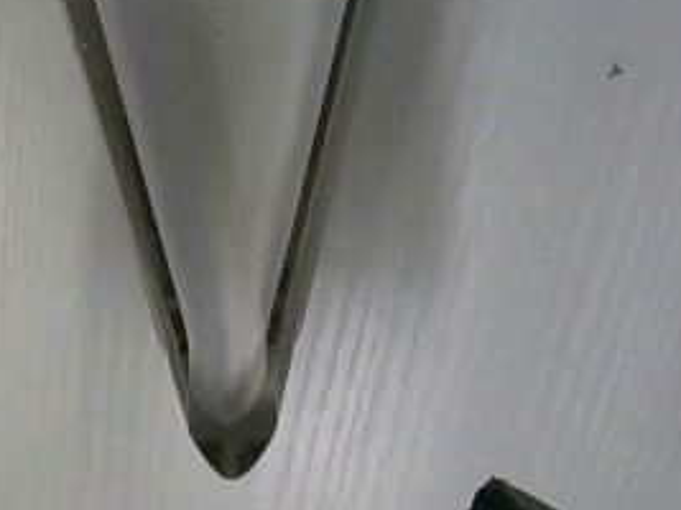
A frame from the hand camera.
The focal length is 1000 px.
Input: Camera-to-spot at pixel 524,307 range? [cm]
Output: Approximately 22.6 cm.
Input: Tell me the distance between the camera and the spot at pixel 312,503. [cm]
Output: Close to 23.5 cm.
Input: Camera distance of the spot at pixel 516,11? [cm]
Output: The spot at pixel 516,11 sits about 20.8 cm away.
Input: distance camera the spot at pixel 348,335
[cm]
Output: Somewhere near 22.4 cm.
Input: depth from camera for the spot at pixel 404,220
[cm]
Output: Roughly 21.8 cm.
